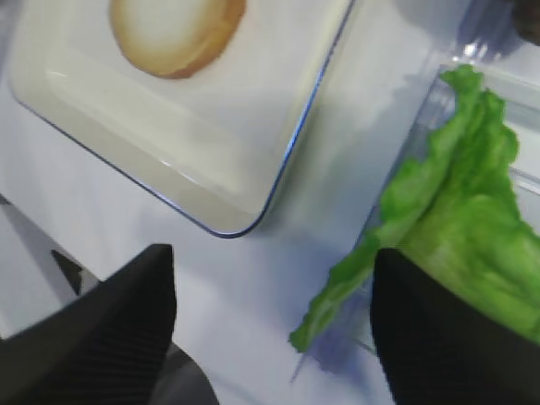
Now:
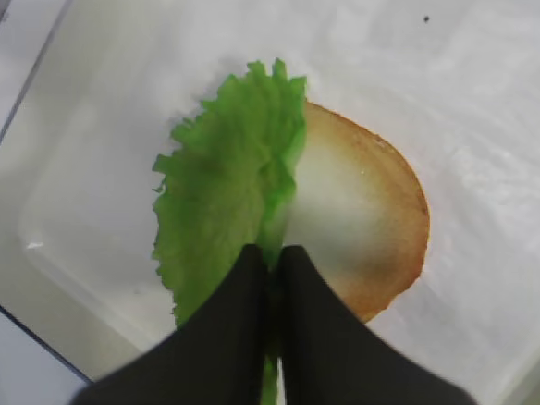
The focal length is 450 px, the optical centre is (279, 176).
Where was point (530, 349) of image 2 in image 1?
[315, 38]
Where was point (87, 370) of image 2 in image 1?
[69, 134]
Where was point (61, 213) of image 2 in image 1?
[60, 55]
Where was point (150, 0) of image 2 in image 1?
out of view
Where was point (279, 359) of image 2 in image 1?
on the gripper
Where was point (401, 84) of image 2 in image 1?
out of view
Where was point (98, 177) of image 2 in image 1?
[74, 23]
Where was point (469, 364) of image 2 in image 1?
[281, 65]
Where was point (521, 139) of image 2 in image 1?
out of view
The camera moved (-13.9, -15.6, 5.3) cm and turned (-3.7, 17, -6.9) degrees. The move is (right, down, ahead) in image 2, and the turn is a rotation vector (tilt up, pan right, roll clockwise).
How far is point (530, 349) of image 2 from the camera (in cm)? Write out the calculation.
Same point in image 1: (315, 38)
Lens distortion: small
Without the rotation = (315, 38) rotated by (3.7, -17, 6.9) degrees = (198, 0)
Parallax in y = 0 - 349 = -349 px
Pixels from centre = 0 - 176 = -176 px
Depth = (focal length * move down - pixels from centre * move ahead) / parallax = (450 * (-15.6) - (-176) * 5.3) / (-349) = (-7020 - (-932.8)) / (-349) = -6087.2 / (-349) = 17.4 cm
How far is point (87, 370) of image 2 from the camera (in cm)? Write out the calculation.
Same point in image 1: (69, 134)
Lens distortion: small
Without the rotation = (69, 134) rotated by (3.7, -17, 6.9) degrees = (-119, 52)
Parallax in y = 52 - 370 = -318 px
Pixels from centre = 52 - 176 = -124 px
Depth = (focal length * move down - pixels from centre * move ahead) / parallax = (450 * (-15.6) - (-124) * 5.3) / (-318) = (-7020 - (-657.2)) / (-318) = -6362.8 / (-318) = 20.0 cm
